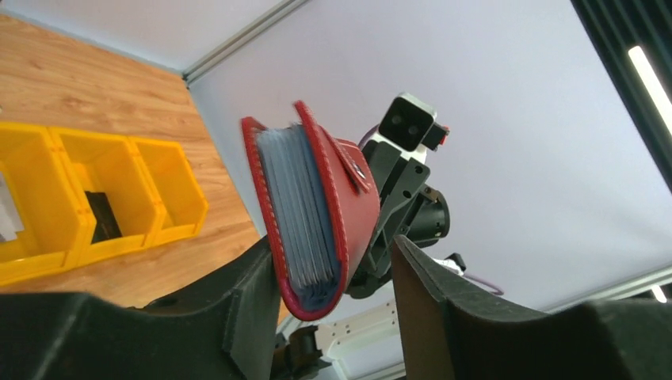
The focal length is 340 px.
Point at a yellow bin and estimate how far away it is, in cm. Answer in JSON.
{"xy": [50, 255], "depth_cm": 39.6}
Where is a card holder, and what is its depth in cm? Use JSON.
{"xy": [311, 173], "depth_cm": 11.4}
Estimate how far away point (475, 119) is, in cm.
85.2
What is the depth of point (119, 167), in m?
0.539
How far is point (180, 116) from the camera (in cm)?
84.7
